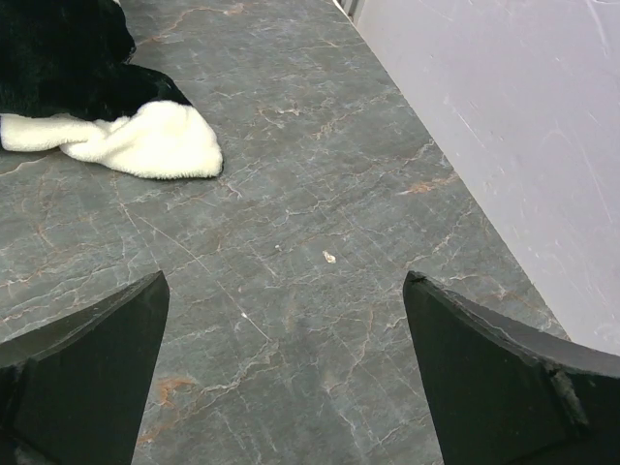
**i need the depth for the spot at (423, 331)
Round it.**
0.13 m.

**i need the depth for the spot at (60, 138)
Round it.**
0.25 m.

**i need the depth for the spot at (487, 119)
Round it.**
0.38 m.

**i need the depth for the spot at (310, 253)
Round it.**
0.27 m.

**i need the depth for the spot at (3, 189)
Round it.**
0.24 m.

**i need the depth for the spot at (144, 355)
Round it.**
0.12 m.

